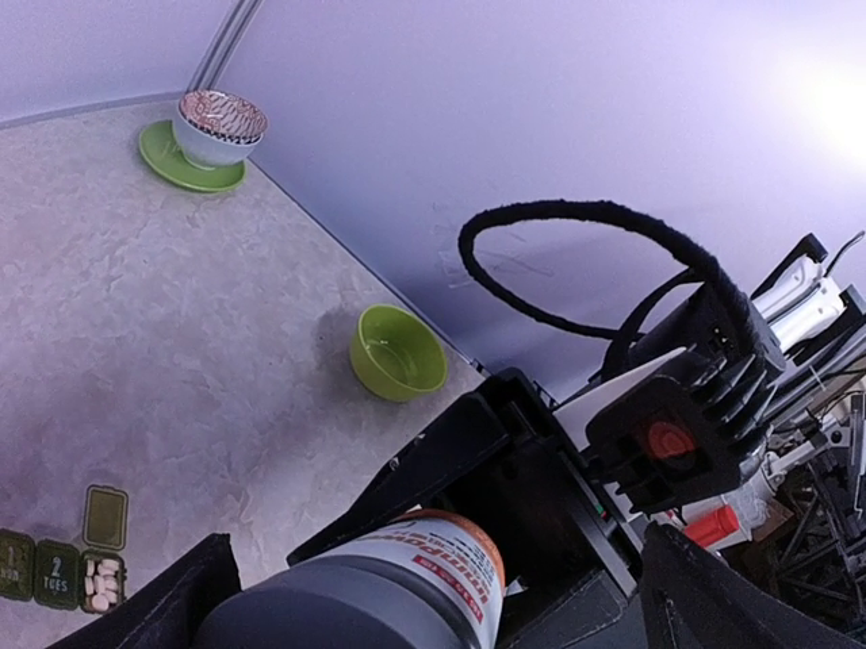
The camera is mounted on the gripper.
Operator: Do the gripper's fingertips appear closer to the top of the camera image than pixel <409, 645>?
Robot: Yes.
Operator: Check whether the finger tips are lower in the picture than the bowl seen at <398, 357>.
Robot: Yes.
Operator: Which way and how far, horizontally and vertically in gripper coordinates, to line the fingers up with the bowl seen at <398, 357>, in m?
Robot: The sideways and vertical offset from the gripper's axis to the bowl seen at <398, 357> is 0.040 m to the left and 0.184 m down.
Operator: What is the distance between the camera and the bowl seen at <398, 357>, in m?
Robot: I'd say 0.541 m.
